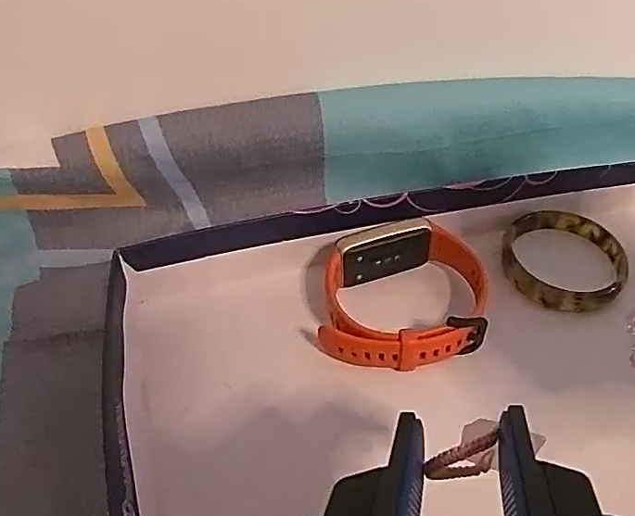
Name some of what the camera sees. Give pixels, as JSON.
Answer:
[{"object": "orange watch band", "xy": [405, 295]}, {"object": "mottled bangle", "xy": [563, 260]}, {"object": "small pink cord bracelet", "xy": [453, 457]}]

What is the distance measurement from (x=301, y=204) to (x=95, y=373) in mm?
148

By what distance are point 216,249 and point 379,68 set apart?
136mm

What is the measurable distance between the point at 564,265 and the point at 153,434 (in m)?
0.194

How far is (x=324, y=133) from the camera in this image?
291mm

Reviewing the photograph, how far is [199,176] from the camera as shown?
294mm

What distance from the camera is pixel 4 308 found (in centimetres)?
25.2

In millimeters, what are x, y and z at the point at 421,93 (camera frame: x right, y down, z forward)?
(54, -90, 298)

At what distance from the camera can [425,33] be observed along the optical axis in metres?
0.287

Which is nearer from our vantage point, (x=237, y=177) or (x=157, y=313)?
(x=157, y=313)

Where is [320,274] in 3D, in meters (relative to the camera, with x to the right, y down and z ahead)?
(0.001, 0.007, 0.249)

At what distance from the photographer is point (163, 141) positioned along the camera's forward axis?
0.280 meters

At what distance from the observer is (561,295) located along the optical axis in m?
0.225

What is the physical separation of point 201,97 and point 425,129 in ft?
0.399

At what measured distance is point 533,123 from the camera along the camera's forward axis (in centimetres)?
30.9

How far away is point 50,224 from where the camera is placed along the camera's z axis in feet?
0.960

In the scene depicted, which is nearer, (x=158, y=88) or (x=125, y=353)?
(x=125, y=353)

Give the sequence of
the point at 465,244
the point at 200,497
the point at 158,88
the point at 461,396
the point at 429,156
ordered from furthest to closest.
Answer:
the point at 429,156
the point at 158,88
the point at 465,244
the point at 461,396
the point at 200,497
